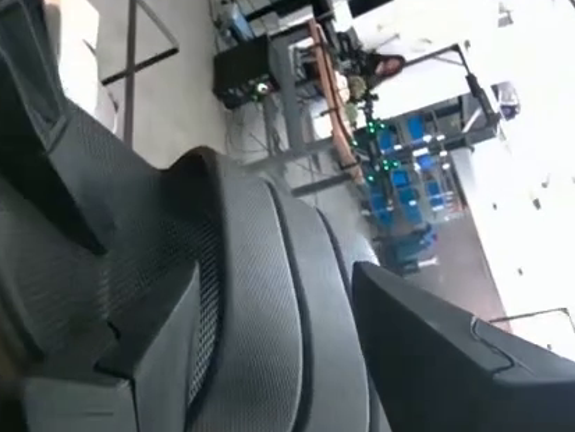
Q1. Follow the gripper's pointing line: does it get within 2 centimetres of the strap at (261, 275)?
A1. Yep

